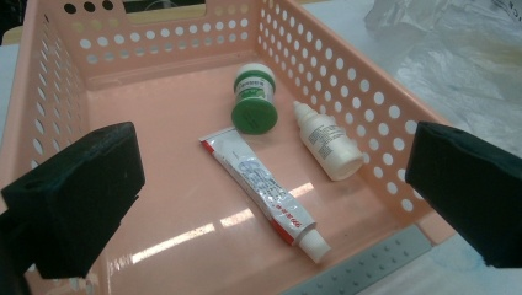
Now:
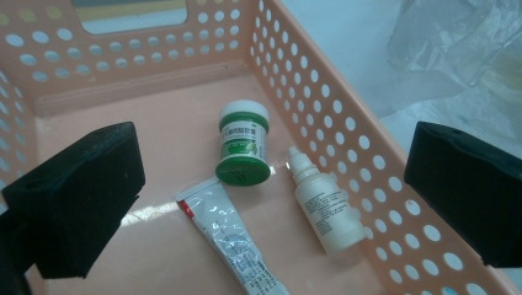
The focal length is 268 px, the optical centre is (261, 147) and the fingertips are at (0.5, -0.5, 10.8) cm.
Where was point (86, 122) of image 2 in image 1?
[127, 94]
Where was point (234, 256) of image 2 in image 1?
[249, 174]
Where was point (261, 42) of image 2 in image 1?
[266, 28]
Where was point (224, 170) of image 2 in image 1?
[238, 113]
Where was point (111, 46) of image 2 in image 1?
[147, 34]
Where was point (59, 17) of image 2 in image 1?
[111, 7]
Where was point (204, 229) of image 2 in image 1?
[223, 158]
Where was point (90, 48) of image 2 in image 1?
[131, 36]
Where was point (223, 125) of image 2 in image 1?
[237, 84]
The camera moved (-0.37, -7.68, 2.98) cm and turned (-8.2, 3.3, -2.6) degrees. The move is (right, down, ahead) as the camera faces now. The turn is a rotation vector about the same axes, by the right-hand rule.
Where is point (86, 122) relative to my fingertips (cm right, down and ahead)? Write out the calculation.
In image 1: (127, 94)
Lens distortion: small
With the camera's turn undone = (127, 94) rotated by (8.2, -3.3, 2.6) degrees = (105, 43)
Disparity in y = 43 - 122 = -79 px
Pixels from centre = 43 - 147 = -104 px
Depth = (focal length * move down - pixels from centre * move ahead) / disparity = (268 * (-7.68) - (-104) * 2.98) / (-79) = (-2058.24 - (-309.92)) / (-79) = -1748.32 / (-79) = 22.1 cm
Right of the camera = (x - centre x) * depth / focal length = (86 - 261) * 22.1 / 268 = -14.4 cm
Down from the camera = (y - centre y) * depth / focal length = (122 - 147) * 22.1 / 268 = -2.1 cm
Offset = (right, down, depth) - fingertips = (-14.4, -2.1, 22.1) - (0.5, -0.5, 10.8) = (-14.9, -1.6, 11.3) cm
Would closing now pinch that exact spot? no
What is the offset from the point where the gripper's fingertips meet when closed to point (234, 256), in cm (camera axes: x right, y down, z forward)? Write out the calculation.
In image 1: (249, 174)
Lens distortion: small
With the camera's turn undone = (249, 174) rotated by (8.2, -3.3, 2.6) degrees = (233, 135)
Disparity in y = 135 - 256 = -121 px
Pixels from centre = 135 - 147 = -12 px
Depth = (focal length * move down - pixels from centre * move ahead) / disparity = (268 * (-7.68) - (-12) * 2.98) / (-121) = (-2058.24 - (-35.76)) / (-121) = -2022.48 / (-121) = 16.7 cm
Right of the camera = (x - centre x) * depth / focal length = (234 - 261) * 16.7 / 268 = -1.7 cm
Down from the camera = (y - centre y) * depth / focal length = (256 - 147) * 16.7 / 268 = 6.8 cm
Offset = (right, down, depth) - fingertips = (-1.7, 6.8, 16.7) - (0.5, -0.5, 10.8) = (-2.2, 7.3, 5.9) cm
Would closing now pinch that exact spot? no
